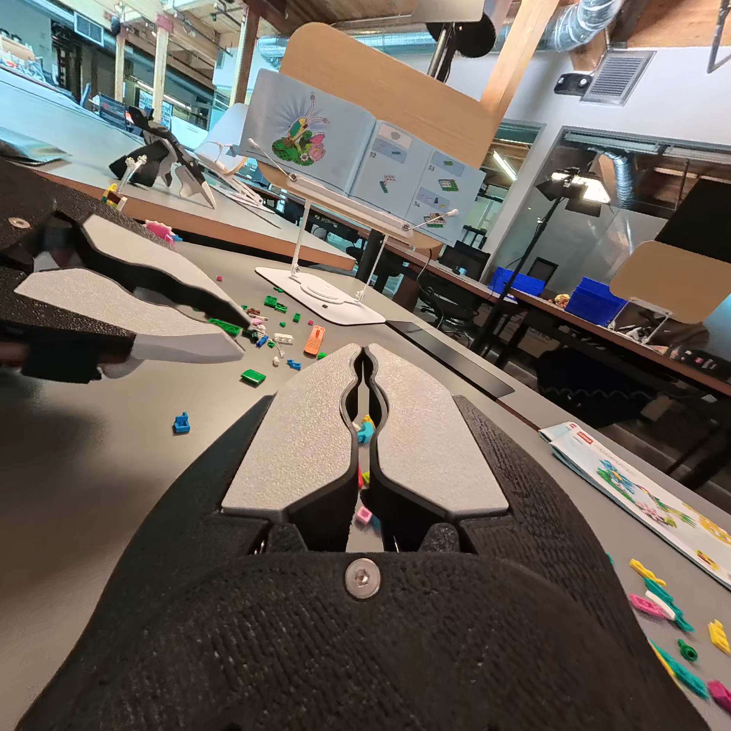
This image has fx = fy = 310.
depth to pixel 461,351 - 62 cm
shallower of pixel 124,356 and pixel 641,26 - pixel 124,356
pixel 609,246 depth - 311 cm
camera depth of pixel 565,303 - 189 cm
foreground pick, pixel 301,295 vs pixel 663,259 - pixel 301,295
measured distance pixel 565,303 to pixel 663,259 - 69 cm
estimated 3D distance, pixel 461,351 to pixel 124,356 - 57 cm
